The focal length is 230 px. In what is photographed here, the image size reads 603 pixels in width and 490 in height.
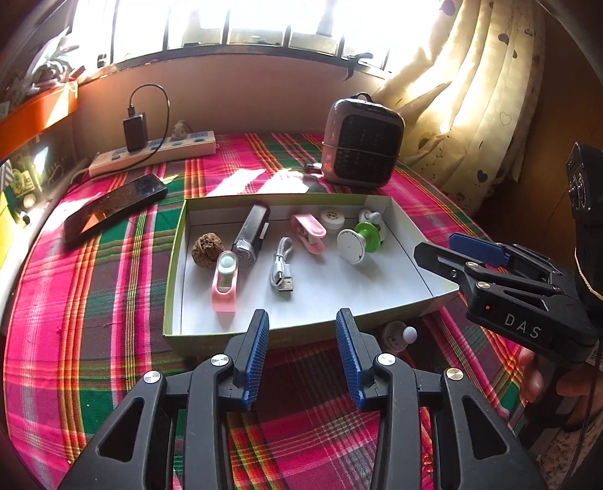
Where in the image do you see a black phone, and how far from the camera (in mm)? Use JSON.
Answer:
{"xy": [113, 211], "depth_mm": 209}

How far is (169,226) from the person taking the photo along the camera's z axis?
22.0cm

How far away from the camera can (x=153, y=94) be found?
33.4 centimetres

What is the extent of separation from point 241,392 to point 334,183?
0.316 m

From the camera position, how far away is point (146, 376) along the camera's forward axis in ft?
0.205

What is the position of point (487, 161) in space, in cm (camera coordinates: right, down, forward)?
(67.5, -34.6, 58.9)

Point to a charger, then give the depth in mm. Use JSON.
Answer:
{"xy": [134, 132], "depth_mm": 278}

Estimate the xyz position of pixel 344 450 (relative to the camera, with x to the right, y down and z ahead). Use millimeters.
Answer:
(28, 126, 109)

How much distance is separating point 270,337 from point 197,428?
0.293 feet

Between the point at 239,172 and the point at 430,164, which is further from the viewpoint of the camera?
the point at 430,164

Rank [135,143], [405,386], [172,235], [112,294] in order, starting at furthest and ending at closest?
[135,143] → [172,235] → [112,294] → [405,386]

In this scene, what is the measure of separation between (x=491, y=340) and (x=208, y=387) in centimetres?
27.1

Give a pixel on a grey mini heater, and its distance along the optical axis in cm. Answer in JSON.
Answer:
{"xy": [361, 145], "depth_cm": 28.5}

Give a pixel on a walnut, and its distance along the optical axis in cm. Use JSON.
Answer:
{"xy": [205, 250], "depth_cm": 17.4}

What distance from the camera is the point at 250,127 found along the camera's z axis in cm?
47.6

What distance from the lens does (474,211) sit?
0.746m

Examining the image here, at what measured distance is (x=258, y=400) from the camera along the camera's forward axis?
12.8 cm

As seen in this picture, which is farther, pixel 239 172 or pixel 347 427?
pixel 239 172

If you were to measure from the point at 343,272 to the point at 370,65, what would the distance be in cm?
57.4

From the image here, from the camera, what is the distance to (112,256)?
18.0 cm

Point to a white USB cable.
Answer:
(282, 268)

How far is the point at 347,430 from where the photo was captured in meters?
0.120
